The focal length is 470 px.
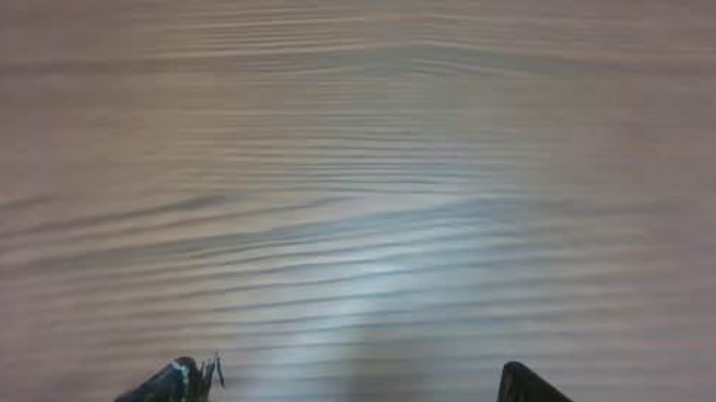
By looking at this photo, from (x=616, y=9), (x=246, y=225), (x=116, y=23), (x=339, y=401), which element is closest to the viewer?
(x=339, y=401)

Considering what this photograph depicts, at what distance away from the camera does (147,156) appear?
290mm

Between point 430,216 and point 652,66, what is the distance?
0.17 m

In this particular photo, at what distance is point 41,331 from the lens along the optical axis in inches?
10.41

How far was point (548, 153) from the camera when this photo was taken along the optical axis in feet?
0.90

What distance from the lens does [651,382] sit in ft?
0.78

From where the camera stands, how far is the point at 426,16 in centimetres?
30.6

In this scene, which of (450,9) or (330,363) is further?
(450,9)

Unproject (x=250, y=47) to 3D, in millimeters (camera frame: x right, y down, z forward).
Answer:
(-70, -100, 307)

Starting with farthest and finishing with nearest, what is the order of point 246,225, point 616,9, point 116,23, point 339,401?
point 116,23 → point 616,9 → point 246,225 → point 339,401

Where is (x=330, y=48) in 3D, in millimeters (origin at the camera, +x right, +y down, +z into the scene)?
(-18, -97, 303)

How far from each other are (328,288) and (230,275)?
0.06 m

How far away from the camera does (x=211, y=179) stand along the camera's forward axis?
28.4cm

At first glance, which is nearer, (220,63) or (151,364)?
(151,364)

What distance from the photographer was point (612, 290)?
0.25 metres

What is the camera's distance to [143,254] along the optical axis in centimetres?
27.3

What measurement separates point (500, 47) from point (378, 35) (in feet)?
0.25

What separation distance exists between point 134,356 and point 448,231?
0.615 feet

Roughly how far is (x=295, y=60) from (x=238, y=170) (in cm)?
8.0

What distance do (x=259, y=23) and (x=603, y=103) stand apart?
222 millimetres

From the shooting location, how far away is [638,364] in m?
0.24

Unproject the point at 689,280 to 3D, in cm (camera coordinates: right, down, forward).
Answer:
(17.9, 4.3, 25.0)

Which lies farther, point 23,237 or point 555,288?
point 23,237
